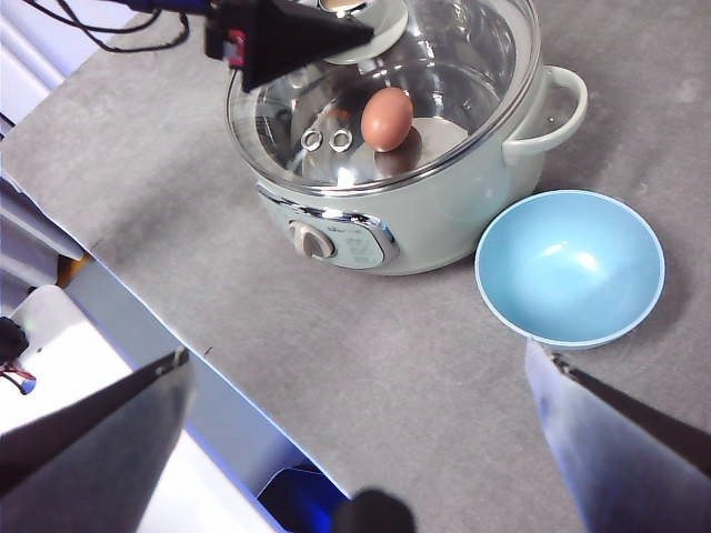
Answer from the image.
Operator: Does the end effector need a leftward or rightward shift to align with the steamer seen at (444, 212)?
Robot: right
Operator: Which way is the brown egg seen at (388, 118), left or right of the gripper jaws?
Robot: right
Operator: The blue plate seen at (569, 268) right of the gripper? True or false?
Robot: True
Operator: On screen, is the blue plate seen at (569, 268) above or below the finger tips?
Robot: Above
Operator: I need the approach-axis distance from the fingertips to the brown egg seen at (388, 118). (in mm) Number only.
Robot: 315
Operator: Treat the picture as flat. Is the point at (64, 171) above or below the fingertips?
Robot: Above
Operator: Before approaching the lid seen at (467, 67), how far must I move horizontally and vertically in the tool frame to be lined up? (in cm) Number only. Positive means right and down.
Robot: [+8.9, -7.5]
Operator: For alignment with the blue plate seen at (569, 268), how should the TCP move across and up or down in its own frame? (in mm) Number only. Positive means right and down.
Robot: [+158, +69]
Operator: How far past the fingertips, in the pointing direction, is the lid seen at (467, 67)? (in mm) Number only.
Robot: 350
